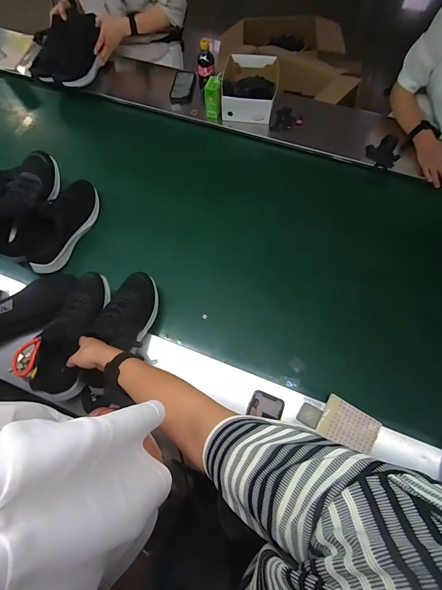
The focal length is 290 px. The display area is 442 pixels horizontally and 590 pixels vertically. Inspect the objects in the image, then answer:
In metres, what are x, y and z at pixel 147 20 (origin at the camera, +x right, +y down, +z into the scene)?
(-0.283, -1.058, 1.110)

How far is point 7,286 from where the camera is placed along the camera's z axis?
0.866 m

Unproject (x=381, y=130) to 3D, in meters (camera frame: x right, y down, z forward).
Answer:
(0.624, -0.639, 1.121)

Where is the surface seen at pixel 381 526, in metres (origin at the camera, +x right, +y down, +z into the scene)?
(0.095, 0.137, 0.171)

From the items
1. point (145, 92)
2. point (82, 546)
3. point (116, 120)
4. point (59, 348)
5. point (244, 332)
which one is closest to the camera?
point (82, 546)

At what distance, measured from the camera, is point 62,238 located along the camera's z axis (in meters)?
0.825

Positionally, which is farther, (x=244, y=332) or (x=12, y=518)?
(x=244, y=332)

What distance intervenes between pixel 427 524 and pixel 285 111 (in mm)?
1206

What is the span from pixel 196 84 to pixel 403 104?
740mm

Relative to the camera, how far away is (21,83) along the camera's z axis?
4.085ft

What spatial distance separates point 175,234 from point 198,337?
0.297 m

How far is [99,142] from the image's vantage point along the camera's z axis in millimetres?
1120

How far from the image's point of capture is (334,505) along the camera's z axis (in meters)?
0.195

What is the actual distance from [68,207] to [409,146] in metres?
1.126

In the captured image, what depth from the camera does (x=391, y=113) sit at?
1042 mm

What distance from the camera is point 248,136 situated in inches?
42.34

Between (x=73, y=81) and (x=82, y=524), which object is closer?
(x=82, y=524)

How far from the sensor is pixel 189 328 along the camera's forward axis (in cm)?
80.7

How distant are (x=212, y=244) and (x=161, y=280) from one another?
17.6 centimetres

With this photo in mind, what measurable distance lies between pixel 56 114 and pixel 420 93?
1331 mm

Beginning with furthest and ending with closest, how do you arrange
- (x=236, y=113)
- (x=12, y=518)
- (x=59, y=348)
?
(x=236, y=113), (x=59, y=348), (x=12, y=518)

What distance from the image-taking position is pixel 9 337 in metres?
0.782
